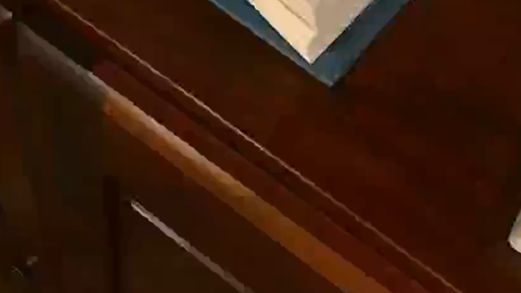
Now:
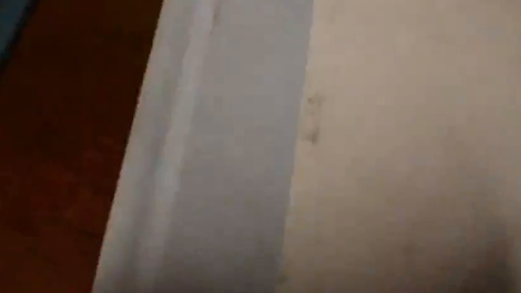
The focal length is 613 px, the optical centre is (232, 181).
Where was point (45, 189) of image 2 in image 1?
[467, 8]
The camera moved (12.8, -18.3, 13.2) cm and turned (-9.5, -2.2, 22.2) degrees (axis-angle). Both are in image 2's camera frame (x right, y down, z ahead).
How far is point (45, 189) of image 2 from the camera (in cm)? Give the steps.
Same point in image 1: (467, 8)
Lens distortion: small
With the camera's turn undone = (467, 8) rotated by (9.5, 2.2, -22.2) degrees = (402, -200)
Parallax in y = -200 - 189 = -389 px
Pixels from centre = -200 - 181 = -381 px
Depth = (focal length * move down - pixels from centre * move ahead) / parallax = (613 * (-18.3) - (-381) * 13.2) / (-389) = (-11217.9 - (-5029.2)) / (-389) = -6188.7 / (-389) = 15.9 cm
